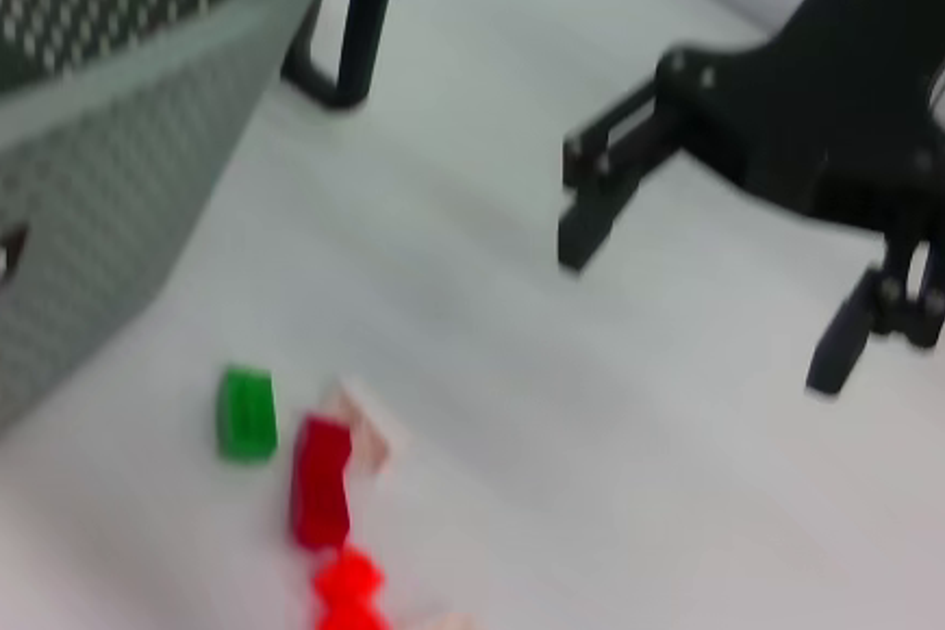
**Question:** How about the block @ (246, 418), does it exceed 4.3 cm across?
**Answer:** no

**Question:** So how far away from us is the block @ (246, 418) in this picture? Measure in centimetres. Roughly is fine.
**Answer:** ~43 cm

